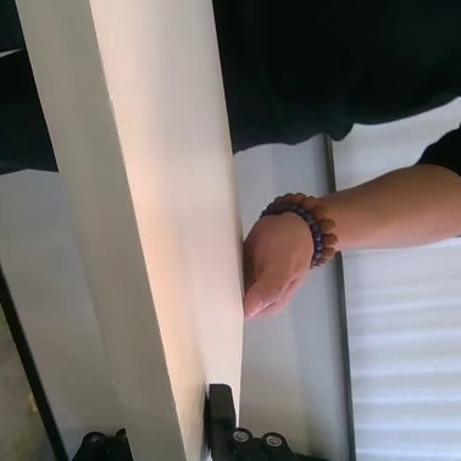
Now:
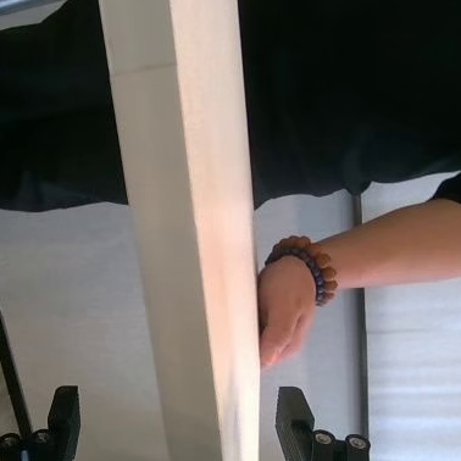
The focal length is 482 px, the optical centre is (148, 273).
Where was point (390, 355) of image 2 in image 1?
[366, 278]
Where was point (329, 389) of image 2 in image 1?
[311, 314]
